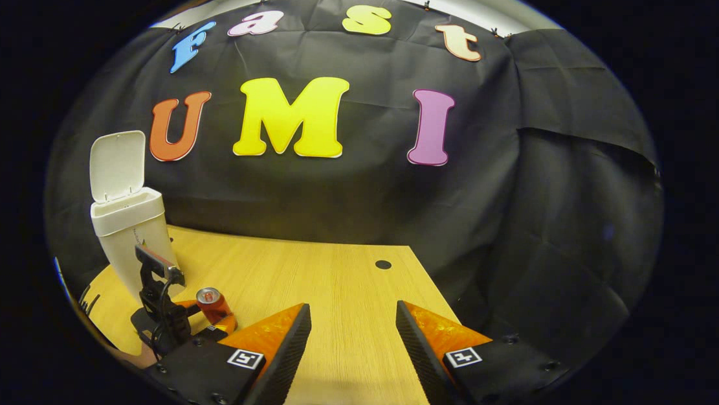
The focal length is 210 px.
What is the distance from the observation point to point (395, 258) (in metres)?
0.730

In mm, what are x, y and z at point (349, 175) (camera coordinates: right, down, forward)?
(-33, -101, 672)

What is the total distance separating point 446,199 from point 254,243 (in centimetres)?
76.0

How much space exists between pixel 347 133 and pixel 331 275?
504 millimetres

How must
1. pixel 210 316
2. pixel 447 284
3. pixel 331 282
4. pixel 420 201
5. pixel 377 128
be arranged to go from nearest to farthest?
pixel 210 316 < pixel 331 282 < pixel 377 128 < pixel 420 201 < pixel 447 284

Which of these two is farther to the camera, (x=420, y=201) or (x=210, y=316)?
(x=420, y=201)

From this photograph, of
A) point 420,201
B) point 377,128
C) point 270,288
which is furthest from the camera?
point 420,201

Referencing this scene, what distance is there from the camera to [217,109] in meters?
0.529

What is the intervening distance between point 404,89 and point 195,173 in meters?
0.820

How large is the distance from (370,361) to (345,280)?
30.3 centimetres

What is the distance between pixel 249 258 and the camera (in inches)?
23.34

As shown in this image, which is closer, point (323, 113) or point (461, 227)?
point (323, 113)

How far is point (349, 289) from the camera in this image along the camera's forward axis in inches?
20.77

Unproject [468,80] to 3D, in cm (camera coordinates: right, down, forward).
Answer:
(43.5, -56.3, 60.5)

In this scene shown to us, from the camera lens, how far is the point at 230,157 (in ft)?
1.957

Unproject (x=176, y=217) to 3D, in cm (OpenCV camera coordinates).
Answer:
(-79.0, 5.7, 63.0)

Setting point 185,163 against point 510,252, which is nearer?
point 185,163

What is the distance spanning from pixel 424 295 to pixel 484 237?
481 mm

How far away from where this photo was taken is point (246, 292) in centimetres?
43.1

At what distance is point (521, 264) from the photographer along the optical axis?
622 millimetres

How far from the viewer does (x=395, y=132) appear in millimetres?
641

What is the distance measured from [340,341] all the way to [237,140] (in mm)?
720

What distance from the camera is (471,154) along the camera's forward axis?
2.277 ft
